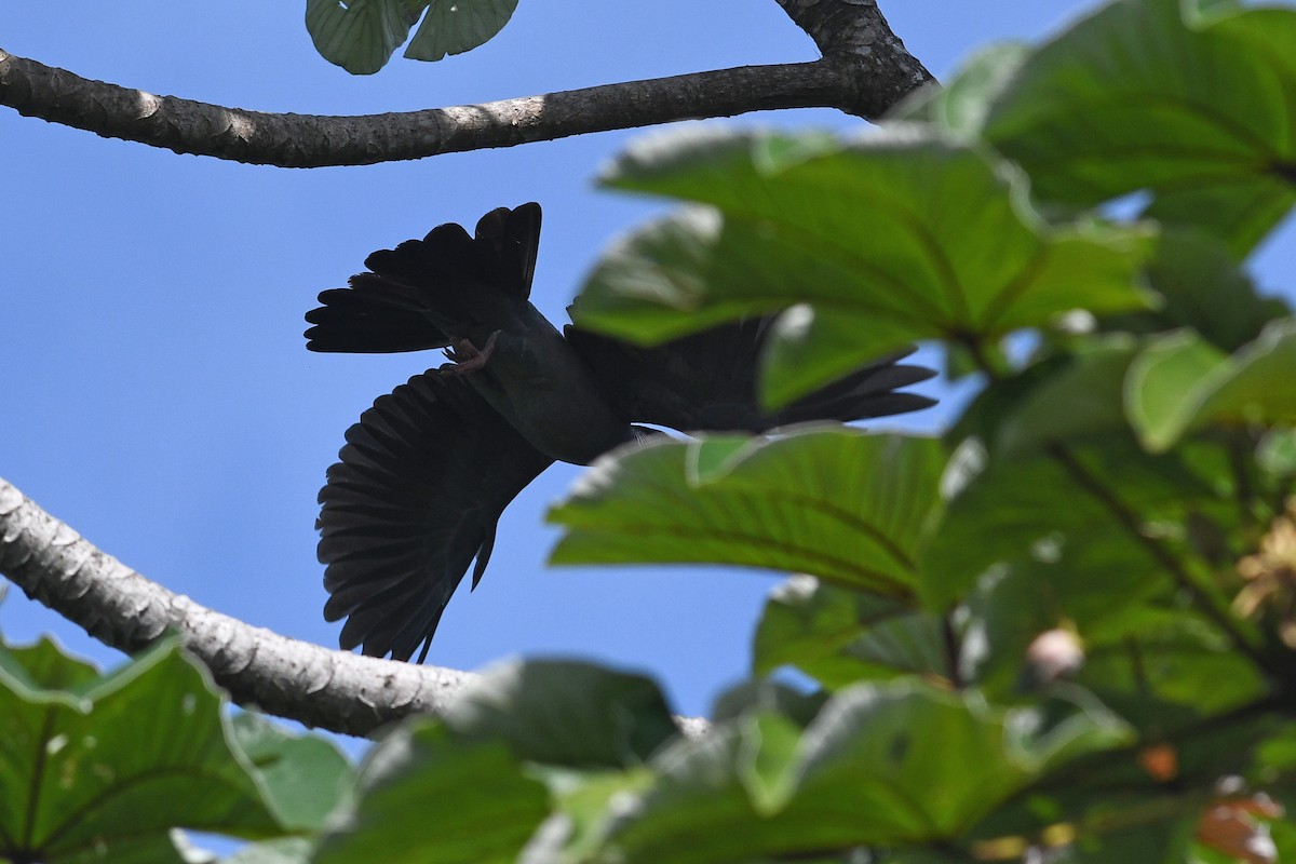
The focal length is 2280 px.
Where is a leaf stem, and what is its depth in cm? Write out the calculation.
Position in the image: (1161, 557)
Opposite edges: (1052, 443), (1281, 676)
Size in pixels = sqrt((1281 - 1052)^2 + (676 - 443)^2) = 327 px
True size ≈ 18.1 cm
Depth = focal length * true size / size in pixels = 2280 * 18.1 / 327 = 126.2 cm
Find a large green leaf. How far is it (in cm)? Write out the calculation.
Position in the image: (849, 251)
Opposite edges: (616, 246), (1141, 254)
Size in pixels = sqrt((1141 - 616)^2 + (254 - 246)^2) = 525 px
True size ≈ 28.9 cm
Depth = focal length * true size / size in pixels = 2280 * 28.9 / 525 = 125.5 cm
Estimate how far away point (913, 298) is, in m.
1.271
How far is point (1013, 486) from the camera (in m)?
1.263
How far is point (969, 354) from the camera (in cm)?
129.3
